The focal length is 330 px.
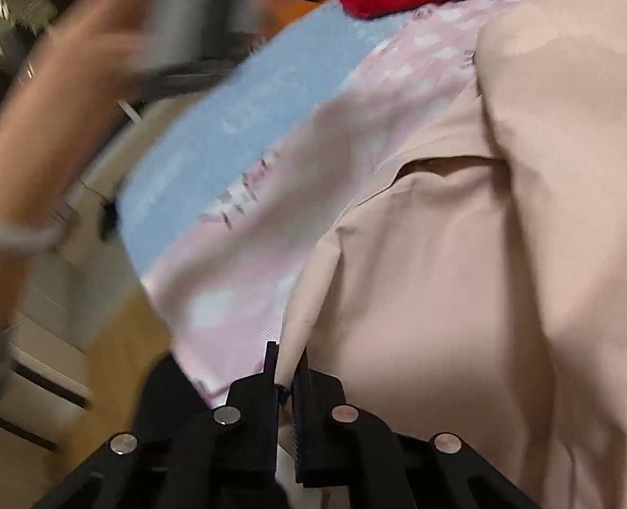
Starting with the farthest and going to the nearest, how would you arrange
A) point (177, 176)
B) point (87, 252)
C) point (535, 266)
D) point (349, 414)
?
point (87, 252)
point (177, 176)
point (535, 266)
point (349, 414)

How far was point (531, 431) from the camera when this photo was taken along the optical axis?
4.15 inches

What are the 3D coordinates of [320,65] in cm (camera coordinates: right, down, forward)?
(1.8, -33.0, 51.1)

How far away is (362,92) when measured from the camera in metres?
0.366

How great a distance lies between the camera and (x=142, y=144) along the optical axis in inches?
84.79

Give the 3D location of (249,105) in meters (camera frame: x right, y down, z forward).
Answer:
(-0.113, -0.274, 0.555)

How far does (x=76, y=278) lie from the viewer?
189.2cm

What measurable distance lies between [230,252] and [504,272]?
22.0 cm

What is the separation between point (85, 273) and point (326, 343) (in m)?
2.341

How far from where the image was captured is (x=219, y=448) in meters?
0.068

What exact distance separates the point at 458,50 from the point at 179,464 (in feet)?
1.510

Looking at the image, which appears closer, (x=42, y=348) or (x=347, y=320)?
(x=347, y=320)

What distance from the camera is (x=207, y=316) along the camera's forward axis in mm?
246

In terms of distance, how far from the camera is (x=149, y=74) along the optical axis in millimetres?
115

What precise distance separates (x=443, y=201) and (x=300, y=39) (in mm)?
755

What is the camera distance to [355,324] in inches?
6.13

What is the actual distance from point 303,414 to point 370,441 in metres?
0.022

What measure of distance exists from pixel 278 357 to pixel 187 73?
12.8cm

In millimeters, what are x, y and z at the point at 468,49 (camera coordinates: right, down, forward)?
(197, -254, 321)

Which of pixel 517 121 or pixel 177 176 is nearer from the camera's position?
pixel 517 121

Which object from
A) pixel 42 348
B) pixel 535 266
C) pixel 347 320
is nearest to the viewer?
pixel 535 266

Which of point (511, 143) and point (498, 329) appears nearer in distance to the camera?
point (498, 329)

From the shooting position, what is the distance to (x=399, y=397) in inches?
5.22
